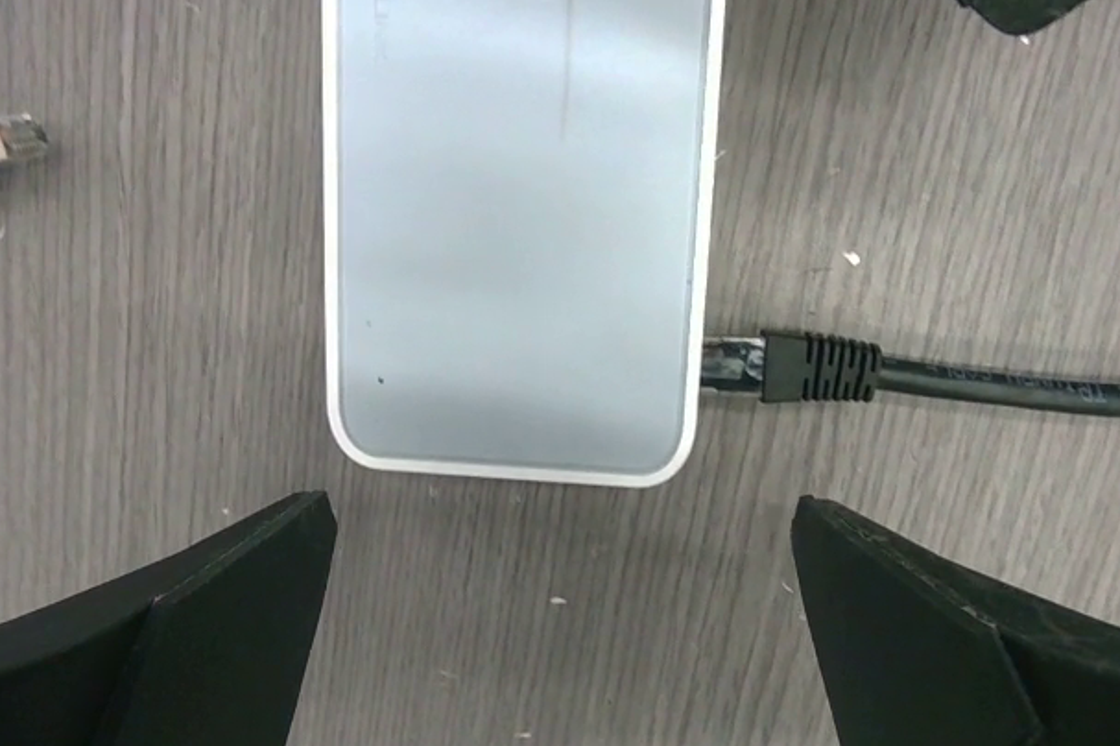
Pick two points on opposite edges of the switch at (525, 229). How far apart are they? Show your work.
Actual size: about 6.8 cm
Edges: (325, 229), (709, 229)
Size in pixels = 709 - 325 = 384 px
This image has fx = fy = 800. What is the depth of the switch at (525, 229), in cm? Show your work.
Distance = focal length * actual size / size in pixels = 800 * 6.8 / 384 = 14.2 cm
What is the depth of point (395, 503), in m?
0.177
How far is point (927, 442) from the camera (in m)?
0.163
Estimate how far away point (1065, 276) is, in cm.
15.4
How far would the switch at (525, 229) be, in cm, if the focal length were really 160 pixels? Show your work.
Distance = focal length * actual size / size in pixels = 160 * 6.8 / 384 = 2.8 cm
